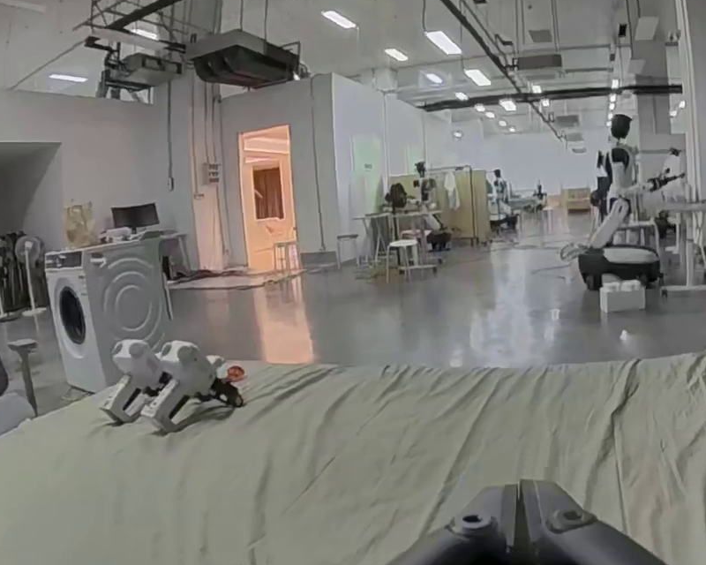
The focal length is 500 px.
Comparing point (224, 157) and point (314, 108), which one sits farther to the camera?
point (224, 157)

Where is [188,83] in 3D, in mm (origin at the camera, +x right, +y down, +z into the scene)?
(-2834, -3081, 7662)

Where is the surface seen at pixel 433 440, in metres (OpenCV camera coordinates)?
(0.132, 0.279, 0.856)

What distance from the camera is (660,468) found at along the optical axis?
1.967 feet

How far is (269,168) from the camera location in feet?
26.591

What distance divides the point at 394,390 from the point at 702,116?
17.879 ft

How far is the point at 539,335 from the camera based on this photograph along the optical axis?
3.055 meters

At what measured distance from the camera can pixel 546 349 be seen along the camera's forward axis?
2.747 m

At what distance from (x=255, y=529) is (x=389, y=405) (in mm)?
451

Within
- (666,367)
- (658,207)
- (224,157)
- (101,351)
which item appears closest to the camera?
(666,367)

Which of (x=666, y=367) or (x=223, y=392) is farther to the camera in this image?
(x=223, y=392)

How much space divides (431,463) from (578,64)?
779.6cm

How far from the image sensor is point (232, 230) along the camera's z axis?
26.793 ft

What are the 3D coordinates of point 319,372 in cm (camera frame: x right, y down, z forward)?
(-9.6, 23.5, 133.2)

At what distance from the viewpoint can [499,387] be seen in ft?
3.425

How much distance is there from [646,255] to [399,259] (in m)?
3.247

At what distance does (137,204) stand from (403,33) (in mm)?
5036

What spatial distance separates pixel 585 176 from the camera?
658.0cm

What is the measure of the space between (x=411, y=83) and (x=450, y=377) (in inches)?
297.26

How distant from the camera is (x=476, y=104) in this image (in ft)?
23.464

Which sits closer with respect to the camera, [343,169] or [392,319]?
[392,319]

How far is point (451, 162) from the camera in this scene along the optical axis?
24.976 feet

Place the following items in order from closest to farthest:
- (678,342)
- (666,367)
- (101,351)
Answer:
(666,367) → (678,342) → (101,351)
